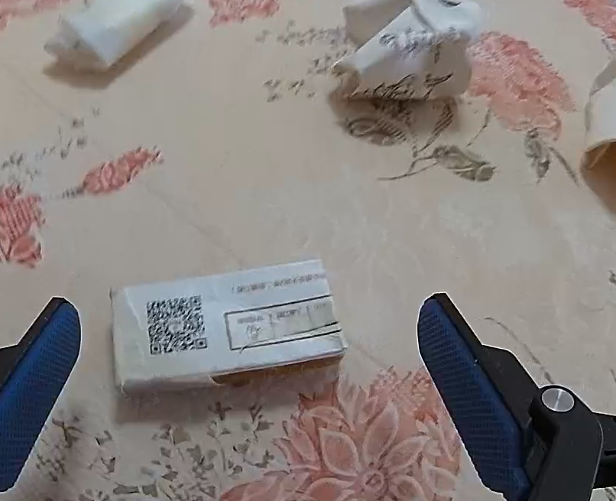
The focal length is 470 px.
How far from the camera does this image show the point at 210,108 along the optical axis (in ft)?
0.686

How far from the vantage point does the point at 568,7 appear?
0.358m

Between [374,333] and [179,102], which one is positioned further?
[179,102]

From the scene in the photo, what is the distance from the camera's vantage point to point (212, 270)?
0.164m

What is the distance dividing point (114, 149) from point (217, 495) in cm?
14.4

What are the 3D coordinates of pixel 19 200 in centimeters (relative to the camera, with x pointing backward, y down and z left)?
(-16.5, -1.7, 11.7)

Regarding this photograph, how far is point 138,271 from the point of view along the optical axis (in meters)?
0.159

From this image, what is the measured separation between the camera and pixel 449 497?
13.1 cm

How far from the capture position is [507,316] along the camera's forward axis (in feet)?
0.561

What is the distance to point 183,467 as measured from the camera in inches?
4.97

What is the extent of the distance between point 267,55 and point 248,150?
2.94 inches

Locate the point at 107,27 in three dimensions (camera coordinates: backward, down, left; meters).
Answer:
(-0.202, -0.110, 0.100)

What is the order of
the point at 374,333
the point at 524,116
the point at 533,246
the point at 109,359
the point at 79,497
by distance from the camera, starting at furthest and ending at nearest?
the point at 524,116 → the point at 533,246 → the point at 374,333 → the point at 109,359 → the point at 79,497

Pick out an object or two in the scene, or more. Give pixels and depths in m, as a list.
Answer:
- small box (229, 336): 0.134 m
- worktop (172, 149): 0.192 m

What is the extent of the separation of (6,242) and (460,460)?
180 mm

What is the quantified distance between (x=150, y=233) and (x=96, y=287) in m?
0.029

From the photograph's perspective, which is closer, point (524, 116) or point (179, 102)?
point (179, 102)

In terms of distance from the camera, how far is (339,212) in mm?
187
